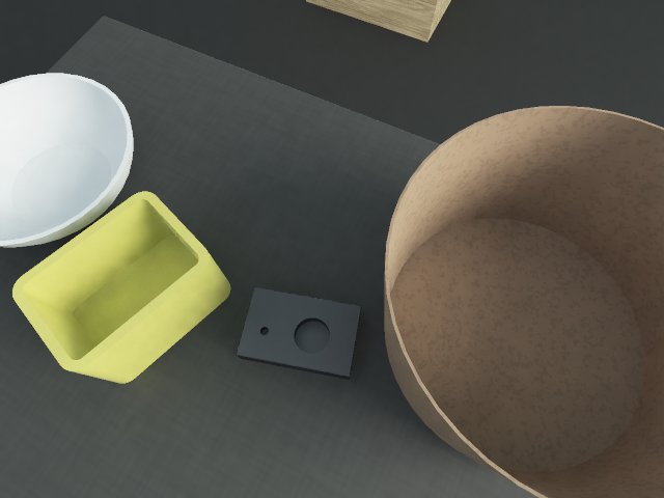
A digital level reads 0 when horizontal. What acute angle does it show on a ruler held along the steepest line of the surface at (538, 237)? 0 degrees
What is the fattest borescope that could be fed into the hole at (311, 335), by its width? 2 cm
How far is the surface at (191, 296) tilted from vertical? 0 degrees
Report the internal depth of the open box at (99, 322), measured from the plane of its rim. 5 cm
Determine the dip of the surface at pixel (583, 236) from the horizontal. 84 degrees
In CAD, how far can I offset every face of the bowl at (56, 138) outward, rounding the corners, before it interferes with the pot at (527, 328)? 17 cm
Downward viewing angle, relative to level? 66 degrees
